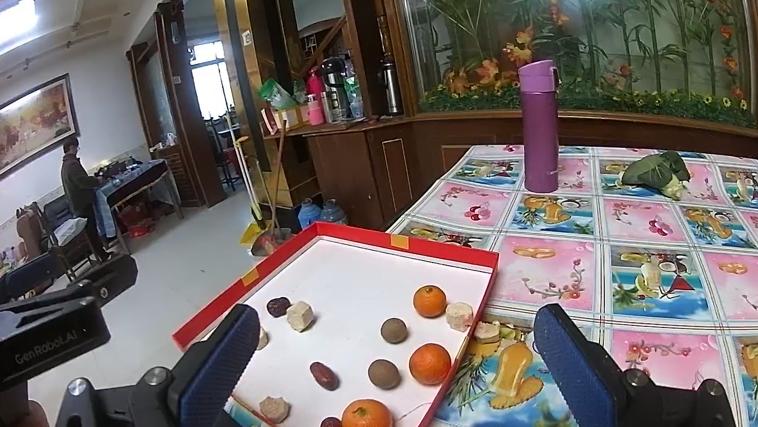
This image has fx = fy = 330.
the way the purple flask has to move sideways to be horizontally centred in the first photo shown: left.
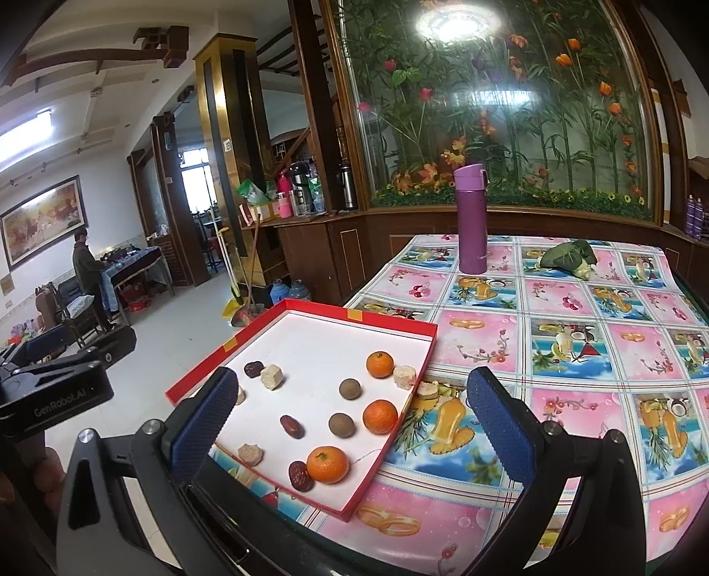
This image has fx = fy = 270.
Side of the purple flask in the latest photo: right.
